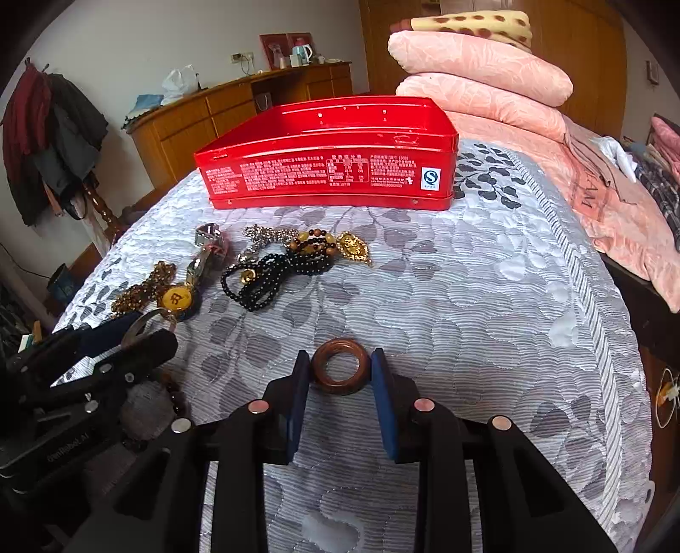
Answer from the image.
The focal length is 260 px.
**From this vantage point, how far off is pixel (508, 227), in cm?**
Pixel (508, 227) appears at a camera distance of 18.3 cm.

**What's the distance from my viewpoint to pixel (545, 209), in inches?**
Measured from the camera, pixel (545, 209) is 7.7 in away.

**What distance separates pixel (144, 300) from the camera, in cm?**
In this image, the depth of pixel (144, 300) is roughly 16.8 cm.

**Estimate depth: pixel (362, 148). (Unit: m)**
The depth of pixel (362, 148) is 0.176 m.

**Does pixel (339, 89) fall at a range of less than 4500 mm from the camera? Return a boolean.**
true

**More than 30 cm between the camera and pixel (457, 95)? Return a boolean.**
true

